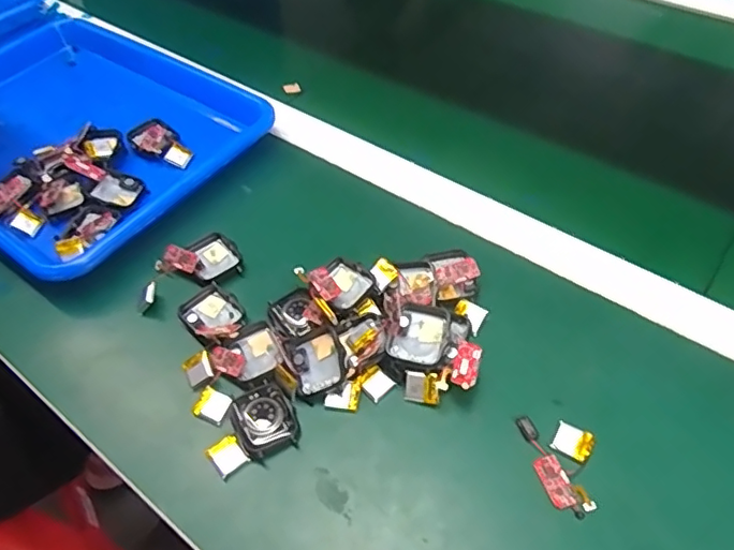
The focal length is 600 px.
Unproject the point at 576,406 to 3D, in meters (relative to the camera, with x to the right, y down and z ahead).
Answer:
(0.131, 0.083, 0.377)

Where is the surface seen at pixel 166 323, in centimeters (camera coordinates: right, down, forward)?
(-14.5, 3.5, 43.1)

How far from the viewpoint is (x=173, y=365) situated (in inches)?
15.97

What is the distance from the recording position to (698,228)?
0.479 m

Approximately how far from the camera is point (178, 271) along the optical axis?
45.4 cm

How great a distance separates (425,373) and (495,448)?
6.1 cm

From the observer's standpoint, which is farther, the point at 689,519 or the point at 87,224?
the point at 87,224

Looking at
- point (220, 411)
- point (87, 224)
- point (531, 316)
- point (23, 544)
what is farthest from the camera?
point (23, 544)

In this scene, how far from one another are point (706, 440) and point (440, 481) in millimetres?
162

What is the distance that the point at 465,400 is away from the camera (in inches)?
15.11

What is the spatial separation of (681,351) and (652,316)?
0.099 ft

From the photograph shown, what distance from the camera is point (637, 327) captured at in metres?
0.416

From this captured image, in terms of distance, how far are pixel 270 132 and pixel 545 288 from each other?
0.280m

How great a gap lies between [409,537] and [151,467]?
16.1 cm

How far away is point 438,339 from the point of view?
1.280 ft

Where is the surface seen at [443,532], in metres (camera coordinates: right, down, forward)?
(0.043, 0.143, 0.333)

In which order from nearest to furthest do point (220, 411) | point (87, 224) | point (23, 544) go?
point (220, 411) < point (87, 224) < point (23, 544)

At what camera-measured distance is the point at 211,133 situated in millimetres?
519

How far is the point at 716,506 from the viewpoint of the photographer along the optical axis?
337 millimetres

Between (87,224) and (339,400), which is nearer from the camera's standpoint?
(339,400)

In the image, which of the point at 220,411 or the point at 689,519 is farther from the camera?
the point at 220,411

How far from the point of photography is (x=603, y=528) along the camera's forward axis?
1.091 ft

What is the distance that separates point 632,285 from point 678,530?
0.552ft
